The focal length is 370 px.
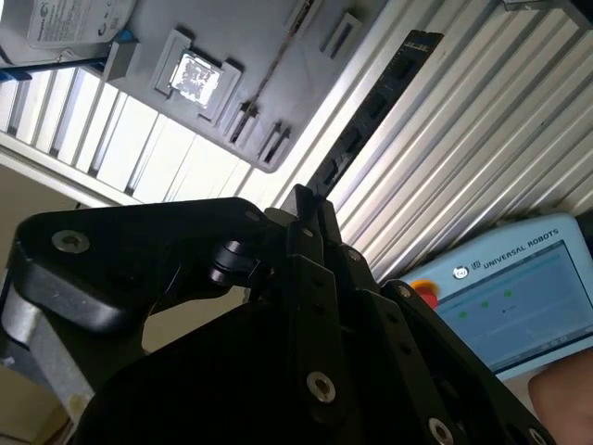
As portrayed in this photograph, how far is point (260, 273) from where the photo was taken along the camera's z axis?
110 mm

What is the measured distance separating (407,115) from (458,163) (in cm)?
7.7

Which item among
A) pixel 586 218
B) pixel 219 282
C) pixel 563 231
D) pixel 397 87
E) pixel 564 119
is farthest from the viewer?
pixel 586 218

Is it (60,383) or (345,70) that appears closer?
(60,383)

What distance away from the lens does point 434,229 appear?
0.409 meters

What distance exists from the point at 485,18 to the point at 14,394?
2.192 m

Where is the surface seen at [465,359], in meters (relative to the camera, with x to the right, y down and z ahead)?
(0.043, 0.034, 0.091)

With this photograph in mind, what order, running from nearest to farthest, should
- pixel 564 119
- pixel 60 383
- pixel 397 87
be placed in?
pixel 60 383 < pixel 397 87 < pixel 564 119

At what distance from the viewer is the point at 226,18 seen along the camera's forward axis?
30.1cm

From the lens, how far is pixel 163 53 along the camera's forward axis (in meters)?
0.306

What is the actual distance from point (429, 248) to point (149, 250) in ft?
1.279

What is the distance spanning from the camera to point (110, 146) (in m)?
0.362

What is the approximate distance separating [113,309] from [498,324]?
1.564 ft

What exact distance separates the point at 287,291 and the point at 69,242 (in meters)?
0.047

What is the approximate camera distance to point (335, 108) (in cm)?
34.5

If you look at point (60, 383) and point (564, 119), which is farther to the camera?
point (564, 119)

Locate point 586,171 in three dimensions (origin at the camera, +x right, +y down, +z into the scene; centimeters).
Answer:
(30.1, -5.3, 37.6)

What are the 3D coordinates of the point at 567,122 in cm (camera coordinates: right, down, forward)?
(26.5, -9.7, 35.4)

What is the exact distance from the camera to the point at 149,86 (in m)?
0.325

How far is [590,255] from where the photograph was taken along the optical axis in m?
0.401

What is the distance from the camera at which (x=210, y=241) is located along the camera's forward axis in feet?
0.317

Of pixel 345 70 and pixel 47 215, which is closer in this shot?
pixel 47 215

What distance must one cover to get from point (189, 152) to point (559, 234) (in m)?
0.388
